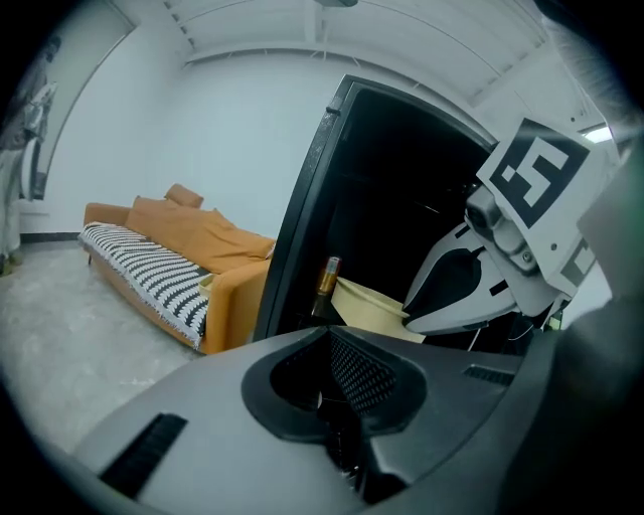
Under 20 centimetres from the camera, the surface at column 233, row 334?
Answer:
No
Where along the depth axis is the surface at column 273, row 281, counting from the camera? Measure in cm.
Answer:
Looks like 19.6 centimetres.
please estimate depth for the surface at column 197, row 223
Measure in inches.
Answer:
It's roughly 30.3 inches from the lens.
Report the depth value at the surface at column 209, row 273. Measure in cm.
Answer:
Its depth is about 68.1 centimetres.
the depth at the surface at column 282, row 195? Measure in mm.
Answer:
Estimated at 1007 millimetres.
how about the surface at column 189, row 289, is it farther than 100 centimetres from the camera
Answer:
No
